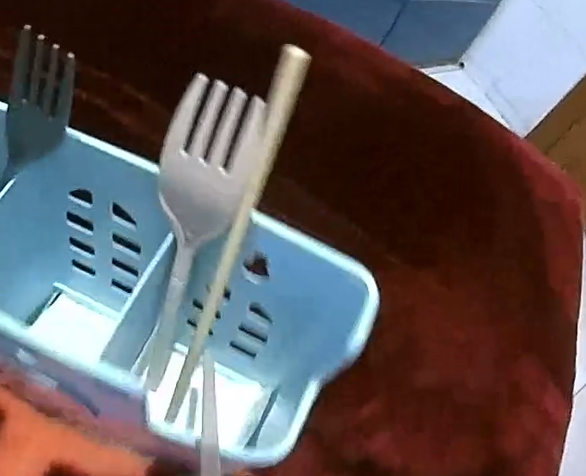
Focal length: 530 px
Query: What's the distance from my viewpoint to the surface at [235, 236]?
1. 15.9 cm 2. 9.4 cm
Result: 1
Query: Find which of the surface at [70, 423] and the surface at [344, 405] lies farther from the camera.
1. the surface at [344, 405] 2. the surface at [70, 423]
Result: 1
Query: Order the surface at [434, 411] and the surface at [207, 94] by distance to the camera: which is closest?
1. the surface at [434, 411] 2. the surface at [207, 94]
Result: 2
